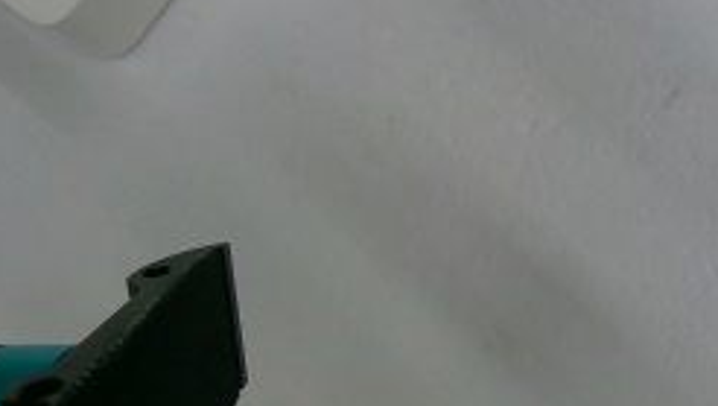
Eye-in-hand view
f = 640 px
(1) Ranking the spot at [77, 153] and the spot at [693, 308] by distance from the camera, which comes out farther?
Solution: The spot at [77, 153].
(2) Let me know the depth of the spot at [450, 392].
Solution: Around 17.6 cm.
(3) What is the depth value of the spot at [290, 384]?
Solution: It's 18.5 cm away.
